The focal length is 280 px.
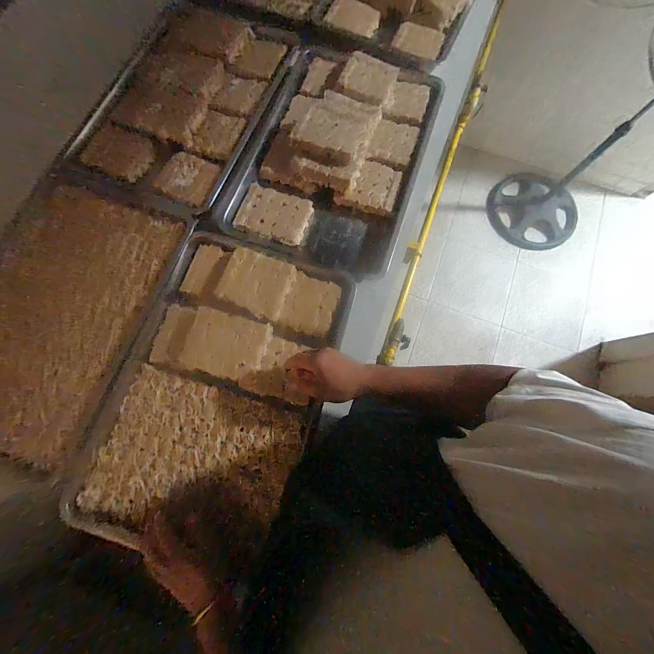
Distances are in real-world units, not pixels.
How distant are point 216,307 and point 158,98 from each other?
551 mm

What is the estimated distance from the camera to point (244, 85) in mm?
704

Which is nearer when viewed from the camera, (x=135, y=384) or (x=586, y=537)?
(x=586, y=537)

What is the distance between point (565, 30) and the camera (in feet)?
3.797

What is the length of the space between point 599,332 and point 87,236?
6.948ft

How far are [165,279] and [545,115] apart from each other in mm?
1921

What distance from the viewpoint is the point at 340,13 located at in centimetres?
76.0

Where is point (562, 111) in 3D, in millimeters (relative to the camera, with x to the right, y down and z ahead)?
(1142, -1044, 1343)

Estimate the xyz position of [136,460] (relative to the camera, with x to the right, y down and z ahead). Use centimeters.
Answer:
(-36.2, 25.3, 52.7)

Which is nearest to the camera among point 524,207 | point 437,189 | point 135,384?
point 135,384

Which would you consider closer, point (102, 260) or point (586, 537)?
point (586, 537)

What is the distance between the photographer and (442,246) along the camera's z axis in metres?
1.529

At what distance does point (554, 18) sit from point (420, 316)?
134.9cm

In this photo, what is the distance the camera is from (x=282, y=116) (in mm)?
677

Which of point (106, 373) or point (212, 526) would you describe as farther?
point (106, 373)

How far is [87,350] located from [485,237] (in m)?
1.915

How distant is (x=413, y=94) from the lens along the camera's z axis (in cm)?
69.3

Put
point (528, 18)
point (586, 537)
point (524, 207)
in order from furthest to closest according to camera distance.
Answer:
1. point (524, 207)
2. point (528, 18)
3. point (586, 537)

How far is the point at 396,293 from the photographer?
76.2cm

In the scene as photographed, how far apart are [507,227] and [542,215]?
0.182 metres

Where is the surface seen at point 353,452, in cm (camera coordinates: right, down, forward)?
(4.6, 22.0, 48.5)

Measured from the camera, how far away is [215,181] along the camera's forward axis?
651 mm

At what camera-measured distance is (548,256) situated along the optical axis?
1.570 metres
